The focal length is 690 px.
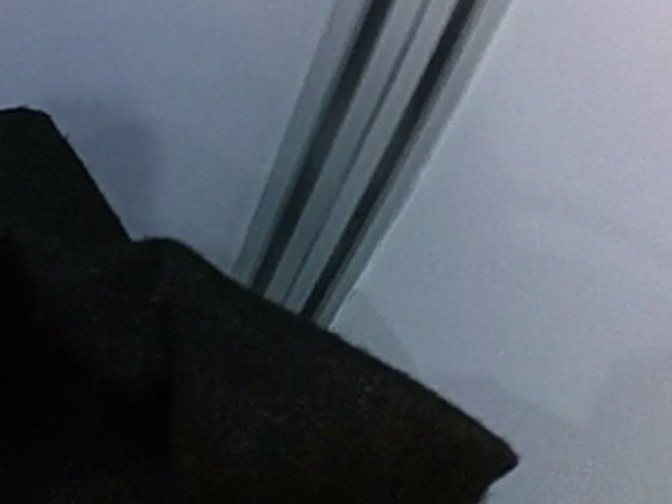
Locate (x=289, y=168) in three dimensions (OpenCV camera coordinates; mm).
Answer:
(-14, -25, 207)

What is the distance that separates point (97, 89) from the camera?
0.502ft

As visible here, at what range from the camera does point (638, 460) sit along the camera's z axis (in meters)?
0.159

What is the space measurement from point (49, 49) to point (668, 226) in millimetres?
144

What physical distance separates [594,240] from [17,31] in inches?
5.60

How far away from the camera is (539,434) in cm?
18.5

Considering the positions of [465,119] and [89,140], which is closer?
[89,140]

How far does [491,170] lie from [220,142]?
0.249ft

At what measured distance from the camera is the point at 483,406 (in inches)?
7.96

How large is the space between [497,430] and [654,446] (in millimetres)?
53

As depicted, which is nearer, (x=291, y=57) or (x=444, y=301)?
(x=291, y=57)

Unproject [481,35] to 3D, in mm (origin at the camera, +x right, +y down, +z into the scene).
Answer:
(40, -56, 174)

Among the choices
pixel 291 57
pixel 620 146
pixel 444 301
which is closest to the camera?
pixel 620 146

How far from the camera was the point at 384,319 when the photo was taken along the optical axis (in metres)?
0.234

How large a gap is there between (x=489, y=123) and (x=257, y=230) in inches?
3.28

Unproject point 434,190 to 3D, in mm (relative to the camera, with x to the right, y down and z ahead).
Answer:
(30, -18, 205)

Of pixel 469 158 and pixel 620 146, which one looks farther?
pixel 469 158

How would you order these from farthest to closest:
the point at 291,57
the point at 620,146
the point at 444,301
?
1. the point at 444,301
2. the point at 291,57
3. the point at 620,146

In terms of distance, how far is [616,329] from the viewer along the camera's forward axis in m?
0.161

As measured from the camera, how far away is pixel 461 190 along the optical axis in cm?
19.6

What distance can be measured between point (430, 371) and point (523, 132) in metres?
0.084

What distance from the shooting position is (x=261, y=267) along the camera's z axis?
9.19 inches

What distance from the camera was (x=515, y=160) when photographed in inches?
7.06
